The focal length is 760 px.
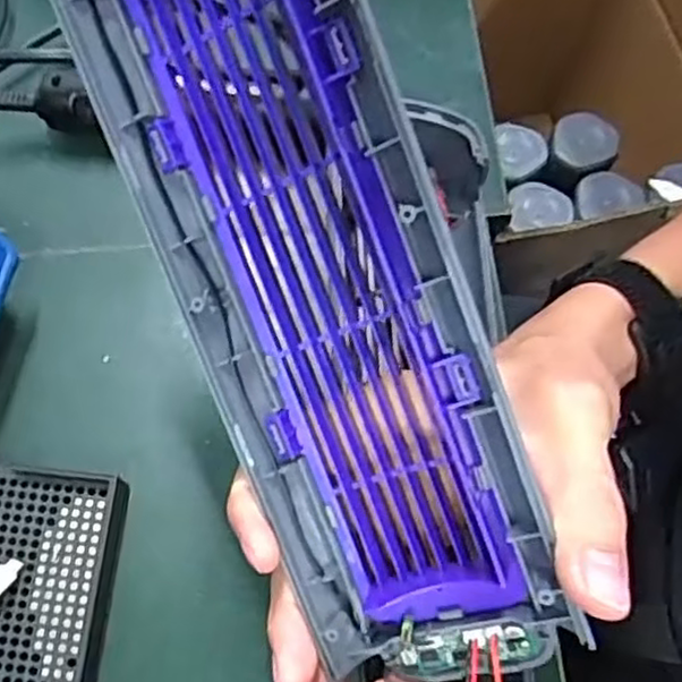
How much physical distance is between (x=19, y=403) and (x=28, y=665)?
5.57 inches

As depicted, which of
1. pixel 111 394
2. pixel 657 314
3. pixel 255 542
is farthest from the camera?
pixel 111 394

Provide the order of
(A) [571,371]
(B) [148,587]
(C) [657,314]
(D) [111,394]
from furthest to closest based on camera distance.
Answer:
(D) [111,394]
(B) [148,587]
(C) [657,314]
(A) [571,371]

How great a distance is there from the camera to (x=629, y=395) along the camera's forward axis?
339mm

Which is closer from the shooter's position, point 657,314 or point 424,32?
point 657,314

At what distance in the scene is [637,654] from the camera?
467 mm

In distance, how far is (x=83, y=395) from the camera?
15.83 inches

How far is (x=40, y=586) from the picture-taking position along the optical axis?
0.345 m

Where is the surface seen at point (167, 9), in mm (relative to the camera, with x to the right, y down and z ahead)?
(-54, -101, 243)

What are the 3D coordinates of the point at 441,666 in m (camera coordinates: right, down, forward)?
(0.035, 0.116, 0.265)

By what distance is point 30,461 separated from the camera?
0.384m

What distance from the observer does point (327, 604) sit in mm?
256

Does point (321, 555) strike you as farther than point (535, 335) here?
No

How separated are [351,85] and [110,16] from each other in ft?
0.265

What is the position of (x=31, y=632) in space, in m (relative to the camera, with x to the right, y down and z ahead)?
(-0.148, 0.140, 0.336)

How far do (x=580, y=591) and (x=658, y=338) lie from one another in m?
0.147

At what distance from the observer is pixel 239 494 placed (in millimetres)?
245

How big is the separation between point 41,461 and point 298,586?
20.0 cm

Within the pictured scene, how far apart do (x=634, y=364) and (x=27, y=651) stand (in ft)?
0.975

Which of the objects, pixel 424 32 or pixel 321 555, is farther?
pixel 424 32

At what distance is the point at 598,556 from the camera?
0.215 m

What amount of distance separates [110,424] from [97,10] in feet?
0.708

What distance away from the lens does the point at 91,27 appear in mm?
239
